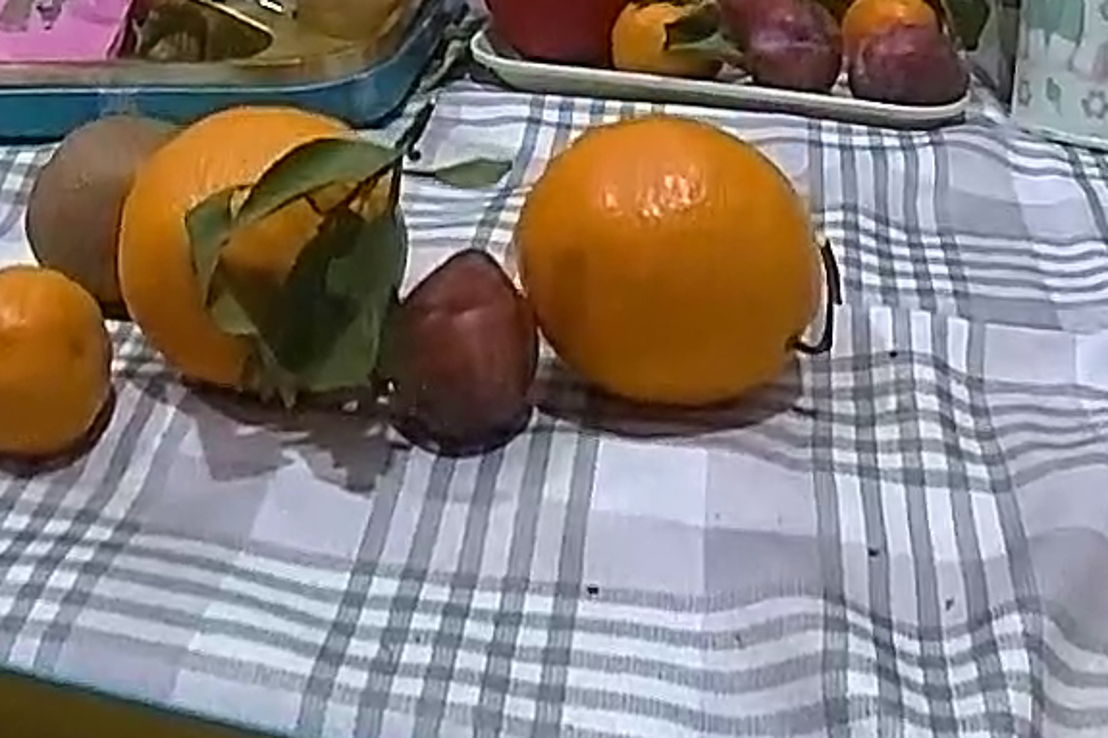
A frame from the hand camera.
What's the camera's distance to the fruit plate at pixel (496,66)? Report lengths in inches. 20.4
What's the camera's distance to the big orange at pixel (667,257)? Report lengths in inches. 12.4
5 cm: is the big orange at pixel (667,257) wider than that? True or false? true
